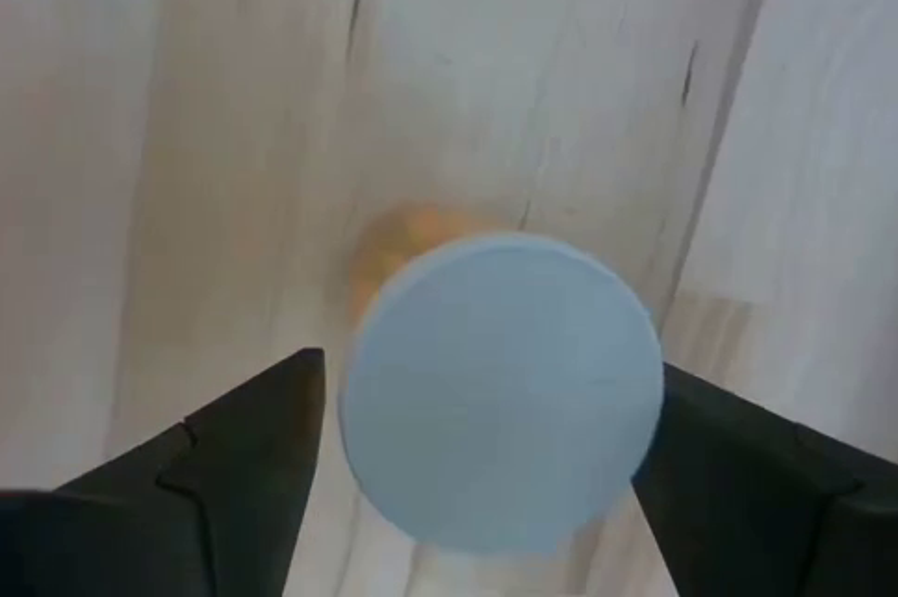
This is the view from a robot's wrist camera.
the pill bottle z distance from camera - 8 centimetres
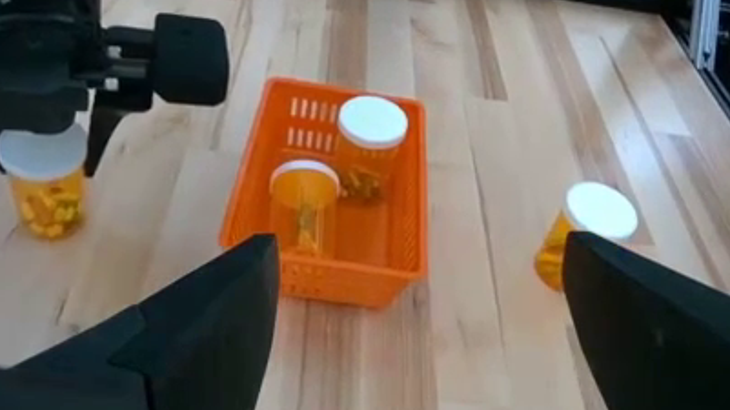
the bottle z distance from camera - 32 centimetres
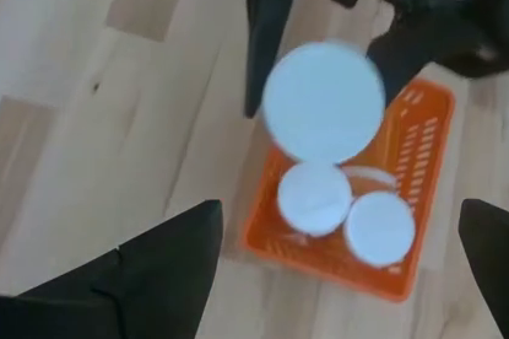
the basket located at <426, 144> z distance from camera - 29 centimetres
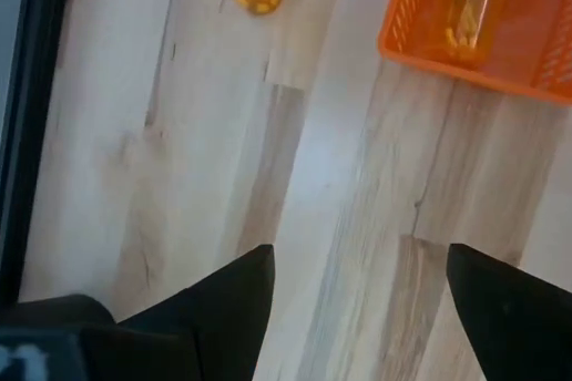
the basket located at <496, 40> z distance from camera - 24 centimetres
